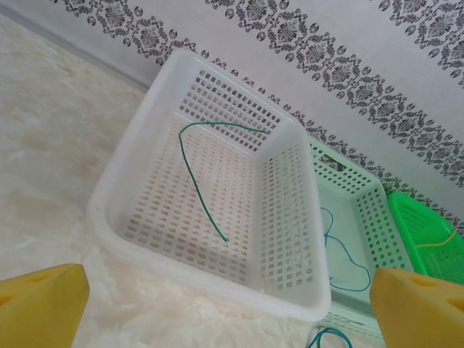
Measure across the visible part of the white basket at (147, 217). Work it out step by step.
True size ~ 26.1 cm
Edges: (123, 137), (324, 244)
Apparent size = sqrt((324 - 123)**2 + (244 - 137)**2) = 228 px
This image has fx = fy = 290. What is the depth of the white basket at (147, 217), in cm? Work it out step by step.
Depth = focal length * true size / apparent size = 290 * 26.1 / 228 = 33.2 cm
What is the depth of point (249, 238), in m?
0.42
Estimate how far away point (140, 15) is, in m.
0.44
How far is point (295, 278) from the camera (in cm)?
34.2
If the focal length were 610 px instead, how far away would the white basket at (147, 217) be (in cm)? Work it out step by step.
Depth = focal length * true size / apparent size = 610 * 26.1 / 228 = 69.8 cm
